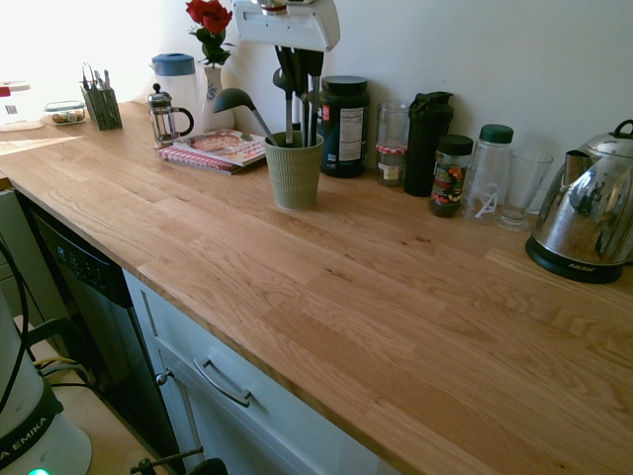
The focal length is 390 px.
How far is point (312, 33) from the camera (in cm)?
62.9
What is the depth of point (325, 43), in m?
0.626
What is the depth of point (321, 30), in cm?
61.0
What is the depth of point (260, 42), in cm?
70.1
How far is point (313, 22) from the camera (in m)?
0.613
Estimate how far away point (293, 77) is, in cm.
73.0
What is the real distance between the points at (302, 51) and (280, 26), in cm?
5.9
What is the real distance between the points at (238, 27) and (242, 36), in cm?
1.6
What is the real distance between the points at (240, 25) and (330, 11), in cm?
18.3
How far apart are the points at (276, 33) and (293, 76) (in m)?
0.082
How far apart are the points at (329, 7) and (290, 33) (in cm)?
8.1
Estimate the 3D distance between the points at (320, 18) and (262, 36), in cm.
13.9
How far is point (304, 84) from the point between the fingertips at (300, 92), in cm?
1.9
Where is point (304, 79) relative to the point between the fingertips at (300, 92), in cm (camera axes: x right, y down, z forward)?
0.8, -1.6, -2.2
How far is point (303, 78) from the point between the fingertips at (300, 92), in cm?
3.2
